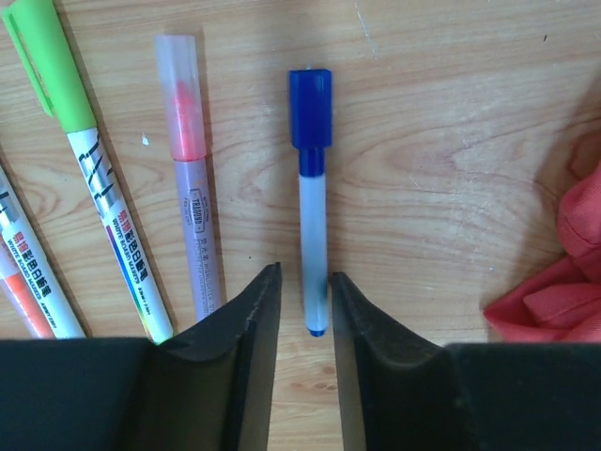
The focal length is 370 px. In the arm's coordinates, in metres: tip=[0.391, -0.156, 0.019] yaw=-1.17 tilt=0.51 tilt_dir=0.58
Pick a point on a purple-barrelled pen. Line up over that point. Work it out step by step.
Purple-barrelled pen: pixel (192, 207)
Spot straight below the gripper: (304, 274)
Offset right in the image ≈ -0.040 m
Offset up in the image ≈ 0.030 m
Image right, in the arm's axes = (cos(yaw), sin(yaw)) = (cos(-1.17), sin(-1.17)) = (0.390, -0.921)
Image up, in the arm's axes = (-sin(yaw), cos(yaw)) = (0.921, 0.390)
Move = offset right * image right + offset up * image up = -0.040 * (0.390, -0.921) + 0.030 * (0.921, 0.390) = (0.012, 0.049) m
Target = tip + move = (0.391, -0.156) + (0.012, 0.049) = (0.403, -0.107) m
Length of the move = sqrt(0.012^2 + 0.049^2) = 0.050 m
Already lined up (within 0.02 m)? 0.050 >= 0.02, so no
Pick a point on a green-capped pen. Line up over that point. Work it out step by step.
Green-capped pen: pixel (84, 169)
Spot straight below the gripper: (304, 274)
Offset right in the image ≈ -0.080 m
Offset up in the image ≈ 0.042 m
Image right, in the arm's axes = (cos(yaw), sin(yaw)) = (cos(-1.17), sin(-1.17)) = (0.390, -0.921)
Image up, in the arm's axes = (-sin(yaw), cos(yaw)) = (0.921, 0.390)
Move = offset right * image right + offset up * image up = -0.080 * (0.390, -0.921) + 0.042 * (0.921, 0.390) = (0.007, 0.090) m
Target = tip + move = (0.391, -0.156) + (0.007, 0.090) = (0.398, -0.066) m
Length of the move = sqrt(0.007^2 + 0.090^2) = 0.090 m
Already lined up (within 0.02 m)? 0.090 >= 0.02, so no
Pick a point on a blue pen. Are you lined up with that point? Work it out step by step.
Blue pen: pixel (313, 216)
Spot straight below the gripper: (304, 274)
Offset right in the image ≈ 0.003 m
Offset up in the image ≈ 0.028 m
Image right, in the arm's axes = (cos(yaw), sin(yaw)) = (cos(-1.17), sin(-1.17)) = (0.390, -0.921)
Image up, in the arm's axes = (-sin(yaw), cos(yaw)) = (0.921, 0.390)
Move = offset right * image right + offset up * image up = 0.003 * (0.390, -0.921) + 0.028 * (0.921, 0.390) = (0.027, 0.008) m
Target = tip + move = (0.391, -0.156) + (0.027, 0.008) = (0.418, -0.148) m
Length of the move = sqrt(0.027^2 + 0.008^2) = 0.028 m
Lined up (within 0.02 m)? 0.028 >= 0.02, so no
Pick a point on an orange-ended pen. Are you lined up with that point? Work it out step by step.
Orange-ended pen: pixel (23, 291)
Spot straight below the gripper: (304, 274)
Offset right in the image ≈ -0.126 m
Offset up in the image ≈ -0.016 m
Image right, in the arm's axes = (cos(yaw), sin(yaw)) = (cos(-1.17), sin(-1.17)) = (0.390, -0.921)
Image up, in the arm's axes = (-sin(yaw), cos(yaw)) = (0.921, 0.390)
Move = offset right * image right + offset up * image up = -0.126 * (0.390, -0.921) + (-0.016) * (0.921, 0.390) = (-0.064, 0.110) m
Target = tip + move = (0.391, -0.156) + (-0.064, 0.110) = (0.327, -0.046) m
Length of the move = sqrt((-0.064)^2 + 0.110^2) = 0.127 m
Lined up (within 0.02 m)? 0.127 >= 0.02, so no
